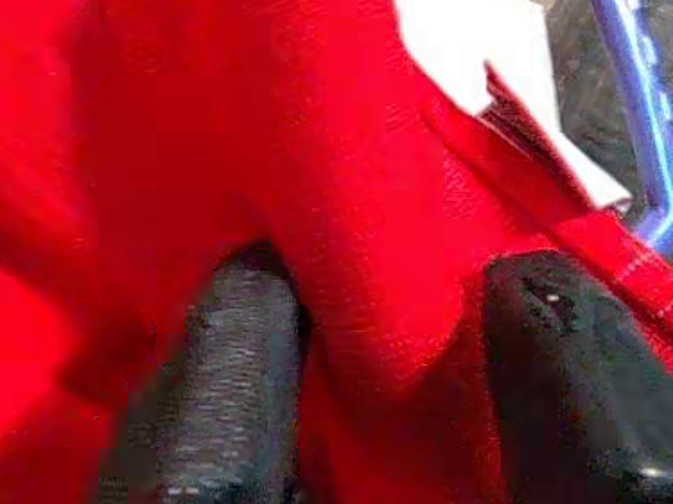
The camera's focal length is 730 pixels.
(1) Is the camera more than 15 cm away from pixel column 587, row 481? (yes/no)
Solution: No.
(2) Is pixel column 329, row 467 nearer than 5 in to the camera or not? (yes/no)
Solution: Yes.
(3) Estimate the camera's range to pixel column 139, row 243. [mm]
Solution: 106
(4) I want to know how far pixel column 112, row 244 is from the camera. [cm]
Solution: 10.7
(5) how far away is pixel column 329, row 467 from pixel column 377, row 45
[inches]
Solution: 2.3
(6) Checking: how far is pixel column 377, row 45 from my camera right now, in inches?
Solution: 3.1
